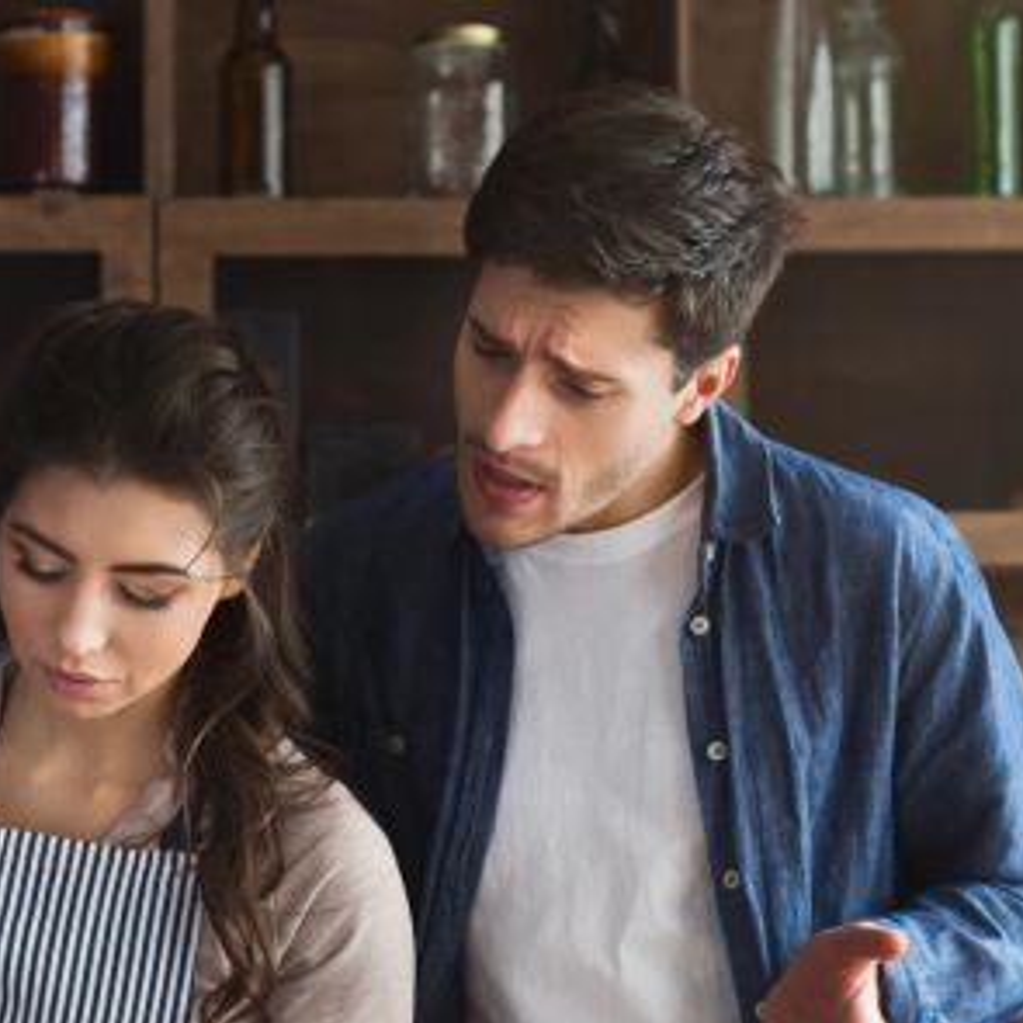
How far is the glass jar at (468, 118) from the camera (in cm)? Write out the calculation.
Edges: (459, 22), (468, 194)
Actual span: about 16.7 cm
Apparent span = sqrt((468 - 459)^2 + (194 - 22)^2) = 172 px
Focal length: about 3070 px
Depth = focal length * actual span / apparent span = 3070 * 16.7 / 172 = 298.1 cm
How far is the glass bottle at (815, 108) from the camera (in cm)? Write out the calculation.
Edges: (817, 0), (817, 194)
Actual span: about 18.9 cm
Apparent span = 194 - 0 = 194 px
Depth = focal length * actual span / apparent span = 3070 * 18.9 / 194 = 299.1 cm
